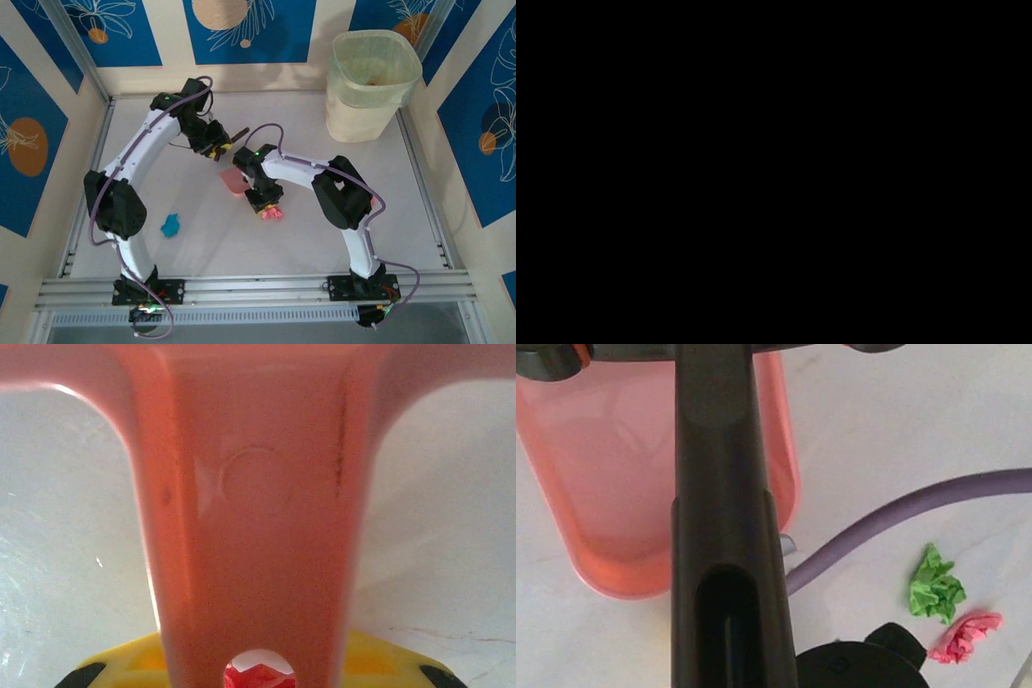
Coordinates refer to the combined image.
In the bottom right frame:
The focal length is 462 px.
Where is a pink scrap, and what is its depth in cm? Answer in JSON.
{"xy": [965, 635], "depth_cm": 48.3}
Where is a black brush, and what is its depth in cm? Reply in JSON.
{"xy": [725, 555], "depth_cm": 9.2}
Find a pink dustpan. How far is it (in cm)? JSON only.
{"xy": [642, 462], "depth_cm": 25.5}
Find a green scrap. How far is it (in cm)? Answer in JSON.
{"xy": [937, 586], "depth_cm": 40.9}
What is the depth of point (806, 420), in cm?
29.5
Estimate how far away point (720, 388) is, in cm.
10.6
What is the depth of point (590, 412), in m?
0.231
